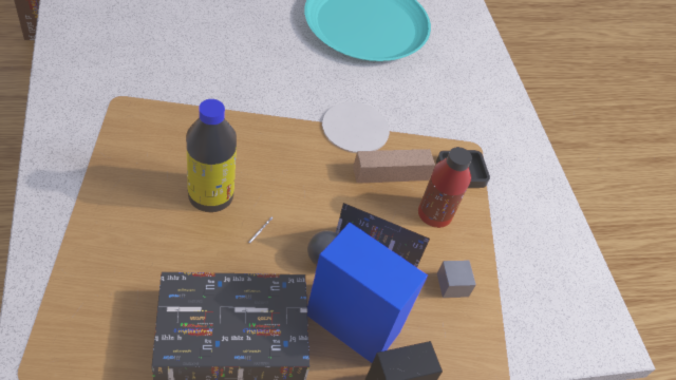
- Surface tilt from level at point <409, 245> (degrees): 90
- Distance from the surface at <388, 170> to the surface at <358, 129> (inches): 4
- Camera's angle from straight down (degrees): 39
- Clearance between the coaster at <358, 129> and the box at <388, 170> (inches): 1
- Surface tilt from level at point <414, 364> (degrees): 0
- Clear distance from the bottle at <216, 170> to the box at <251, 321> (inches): 5
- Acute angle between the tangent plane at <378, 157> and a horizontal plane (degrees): 0
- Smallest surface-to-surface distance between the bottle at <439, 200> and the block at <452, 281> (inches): 3
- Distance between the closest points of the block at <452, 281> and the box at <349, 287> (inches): 3
